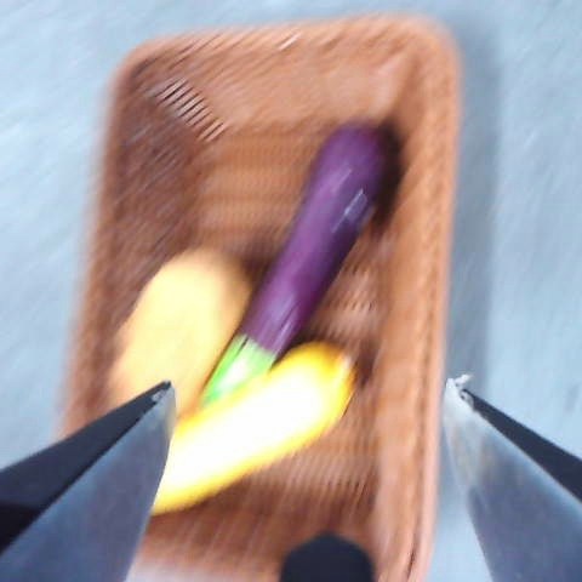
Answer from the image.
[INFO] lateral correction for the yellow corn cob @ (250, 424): left
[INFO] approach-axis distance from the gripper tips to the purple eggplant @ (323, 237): 5.8 in
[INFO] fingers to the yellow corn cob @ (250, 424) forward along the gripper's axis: 4.5 in
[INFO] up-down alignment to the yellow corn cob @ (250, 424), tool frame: down by 3.5 in
